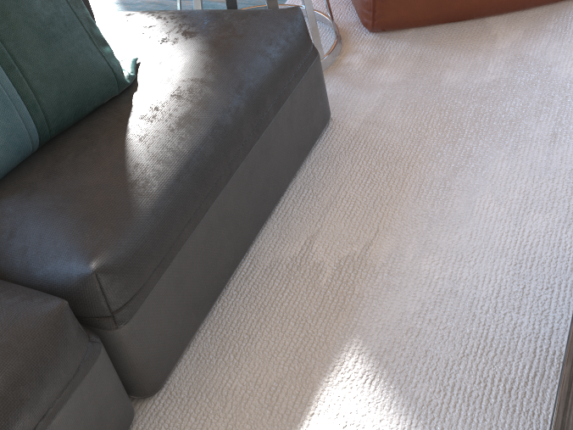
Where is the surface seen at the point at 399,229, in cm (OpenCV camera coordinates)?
(26, 3, 176)

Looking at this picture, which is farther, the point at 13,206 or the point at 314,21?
the point at 314,21

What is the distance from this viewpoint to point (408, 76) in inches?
89.4

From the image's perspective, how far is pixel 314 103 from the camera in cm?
200

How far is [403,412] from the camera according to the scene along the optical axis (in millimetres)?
1386

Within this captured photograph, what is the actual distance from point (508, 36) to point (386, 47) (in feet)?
1.20

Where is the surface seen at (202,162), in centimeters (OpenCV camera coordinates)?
(-17, -11, 152)

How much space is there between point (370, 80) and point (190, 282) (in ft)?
3.37

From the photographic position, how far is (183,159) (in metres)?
1.50

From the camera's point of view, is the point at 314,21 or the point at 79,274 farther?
the point at 314,21

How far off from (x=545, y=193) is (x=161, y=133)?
2.99 ft

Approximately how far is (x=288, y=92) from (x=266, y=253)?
403 mm

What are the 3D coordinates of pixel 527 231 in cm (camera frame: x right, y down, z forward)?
(54, 4, 170)

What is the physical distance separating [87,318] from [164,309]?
6.6 inches

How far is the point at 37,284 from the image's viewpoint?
1.31 m

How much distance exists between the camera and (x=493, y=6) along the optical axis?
2.45 metres

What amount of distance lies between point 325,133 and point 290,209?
1.07ft

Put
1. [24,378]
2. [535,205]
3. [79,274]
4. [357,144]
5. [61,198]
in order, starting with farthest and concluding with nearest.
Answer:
1. [357,144]
2. [535,205]
3. [61,198]
4. [79,274]
5. [24,378]

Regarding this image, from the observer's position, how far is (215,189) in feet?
5.16

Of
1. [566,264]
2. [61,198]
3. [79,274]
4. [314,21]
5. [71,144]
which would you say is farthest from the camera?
[314,21]

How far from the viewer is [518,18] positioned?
2.45 meters

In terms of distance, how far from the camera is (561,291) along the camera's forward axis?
1566 millimetres

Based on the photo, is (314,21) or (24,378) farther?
(314,21)
